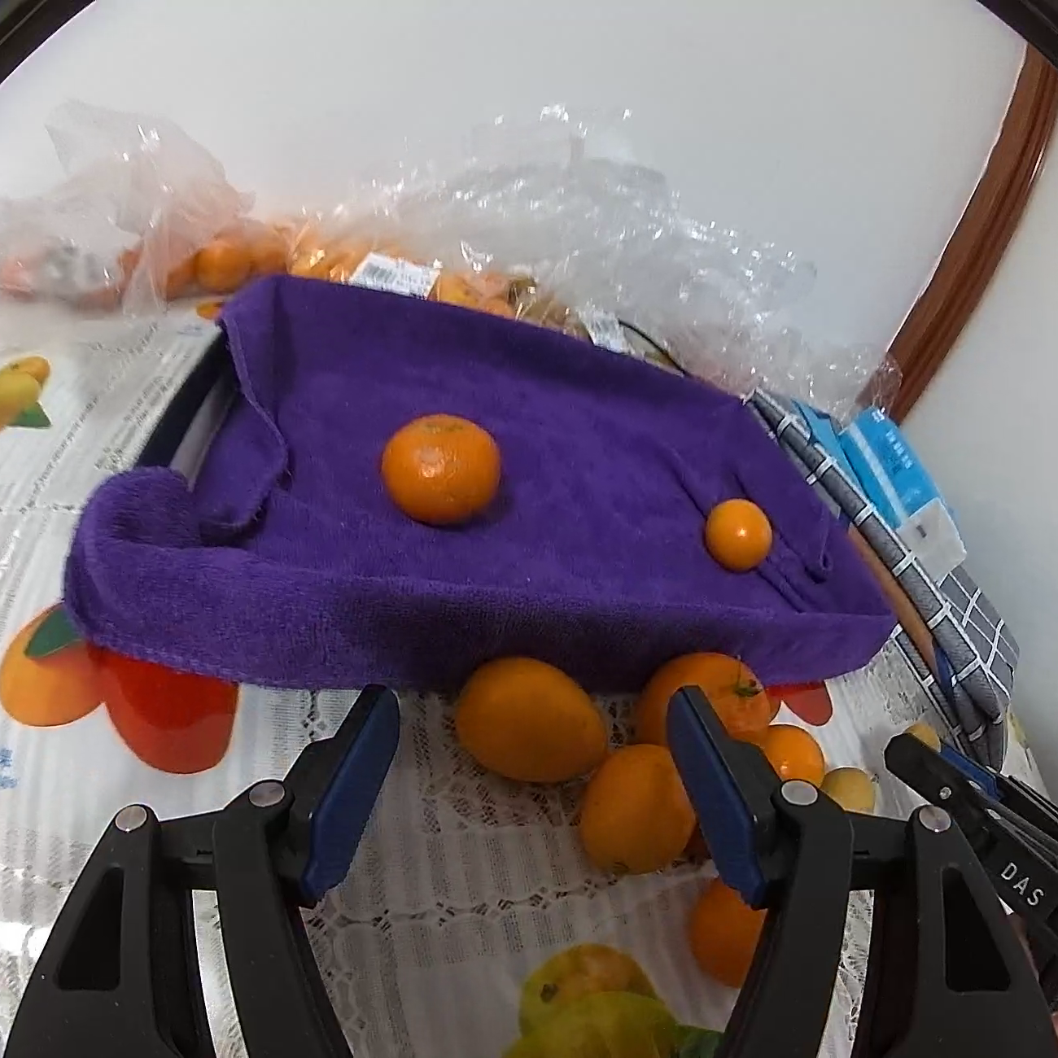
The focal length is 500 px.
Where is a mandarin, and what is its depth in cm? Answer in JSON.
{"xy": [442, 469], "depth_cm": 16.1}
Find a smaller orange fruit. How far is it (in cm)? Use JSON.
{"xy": [739, 535], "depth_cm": 22.0}
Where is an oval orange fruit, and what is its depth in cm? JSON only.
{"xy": [531, 721], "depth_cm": 11.6}
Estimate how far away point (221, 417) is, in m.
0.16
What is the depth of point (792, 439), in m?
0.31
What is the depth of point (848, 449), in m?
0.40
